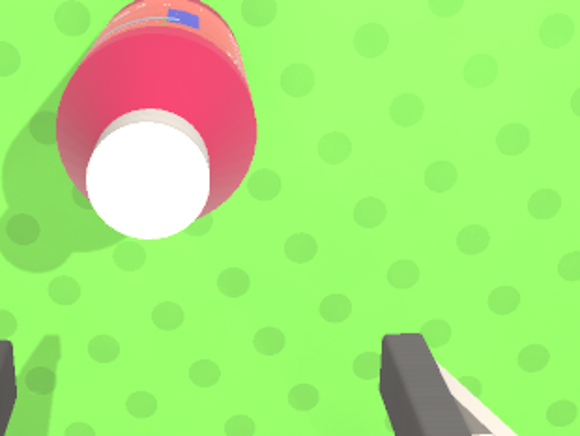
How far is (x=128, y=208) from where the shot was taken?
0.202 meters

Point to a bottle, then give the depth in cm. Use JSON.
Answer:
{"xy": [158, 116], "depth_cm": 20.0}

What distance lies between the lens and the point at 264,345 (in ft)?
1.242

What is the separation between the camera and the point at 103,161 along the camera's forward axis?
0.197 meters

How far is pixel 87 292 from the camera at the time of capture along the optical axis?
0.360m

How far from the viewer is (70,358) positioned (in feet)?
1.219

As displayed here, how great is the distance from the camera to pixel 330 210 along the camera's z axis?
0.357m

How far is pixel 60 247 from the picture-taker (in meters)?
0.351

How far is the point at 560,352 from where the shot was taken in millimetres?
394
